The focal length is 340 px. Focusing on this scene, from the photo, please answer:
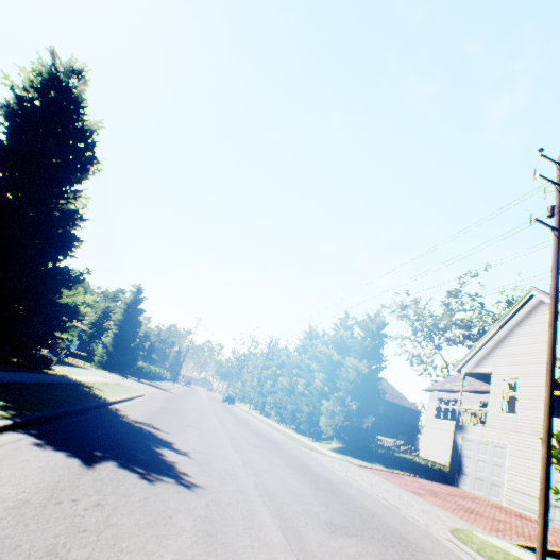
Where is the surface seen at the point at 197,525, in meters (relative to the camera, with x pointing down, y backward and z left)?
(2.98, -4.03, 1.00)

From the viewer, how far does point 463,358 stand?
21.4 meters

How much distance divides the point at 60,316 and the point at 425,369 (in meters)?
44.5

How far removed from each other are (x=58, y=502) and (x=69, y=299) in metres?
15.8

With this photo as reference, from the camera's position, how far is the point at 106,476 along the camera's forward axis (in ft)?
15.6

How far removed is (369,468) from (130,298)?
31.1 metres

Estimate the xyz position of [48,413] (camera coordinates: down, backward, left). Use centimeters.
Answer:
(277, -702, 473)

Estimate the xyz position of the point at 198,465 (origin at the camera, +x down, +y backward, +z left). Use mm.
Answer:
(3909, -6999, 1694)

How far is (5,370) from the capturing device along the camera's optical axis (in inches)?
448

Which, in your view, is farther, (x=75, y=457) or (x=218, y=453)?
(x=218, y=453)

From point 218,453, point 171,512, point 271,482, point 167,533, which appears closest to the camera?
point 167,533

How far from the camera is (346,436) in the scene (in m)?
21.8

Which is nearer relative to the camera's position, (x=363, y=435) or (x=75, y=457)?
(x=75, y=457)

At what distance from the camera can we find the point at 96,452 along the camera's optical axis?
5.80 metres

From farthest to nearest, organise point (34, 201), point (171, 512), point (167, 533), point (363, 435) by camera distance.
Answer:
point (363, 435) > point (34, 201) > point (171, 512) > point (167, 533)

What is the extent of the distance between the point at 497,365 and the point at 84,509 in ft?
71.0

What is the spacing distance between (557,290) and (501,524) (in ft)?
28.2

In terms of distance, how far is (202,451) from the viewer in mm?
8702

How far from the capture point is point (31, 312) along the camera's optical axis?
1473 cm

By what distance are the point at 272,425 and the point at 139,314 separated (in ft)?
67.4

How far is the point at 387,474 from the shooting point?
57.6 feet

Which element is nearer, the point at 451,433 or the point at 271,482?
the point at 271,482

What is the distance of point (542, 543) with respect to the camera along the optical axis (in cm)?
734
